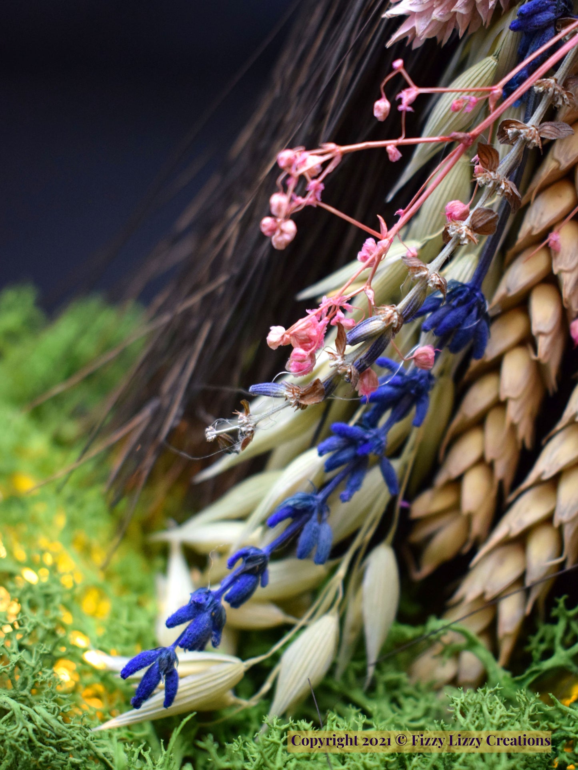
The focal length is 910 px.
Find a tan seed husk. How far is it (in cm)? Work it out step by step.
Location: (187, 696)
Edges: (95, 728), (244, 670)
Apparent size = sqrt((244 - 95)^2 + (728 - 670)^2) = 160 px
True size ≈ 2.1 cm
Distance from the camera = focal length * true size / apparent size = 910 * 2.1 / 160 = 11.9 cm
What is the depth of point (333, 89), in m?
0.124
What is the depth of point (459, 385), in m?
0.133
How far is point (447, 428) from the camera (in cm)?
13.6
